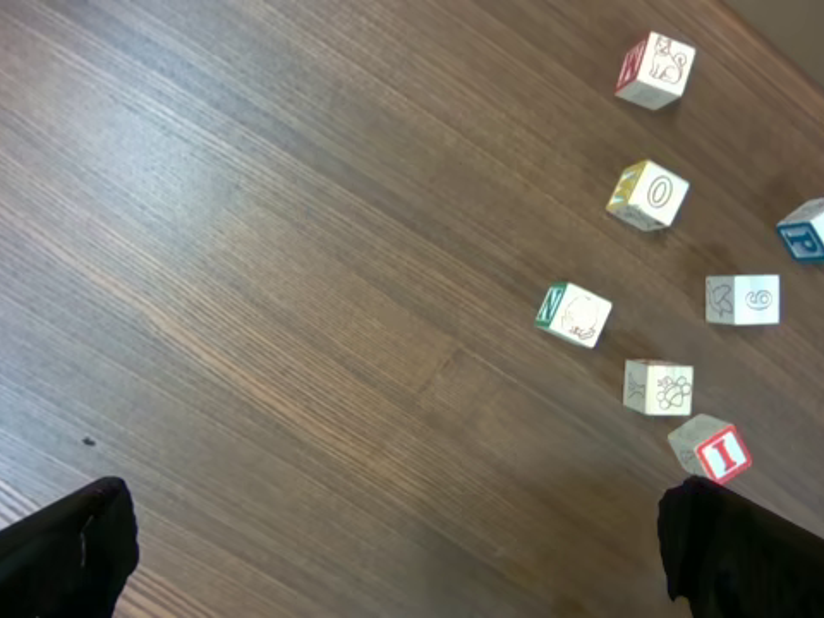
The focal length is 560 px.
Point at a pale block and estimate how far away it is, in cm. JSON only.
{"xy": [740, 294], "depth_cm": 34.0}
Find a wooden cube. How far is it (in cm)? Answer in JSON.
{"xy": [660, 59], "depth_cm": 32.9}
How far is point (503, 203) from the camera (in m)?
0.352
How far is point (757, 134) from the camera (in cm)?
37.1
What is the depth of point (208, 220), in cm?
33.2
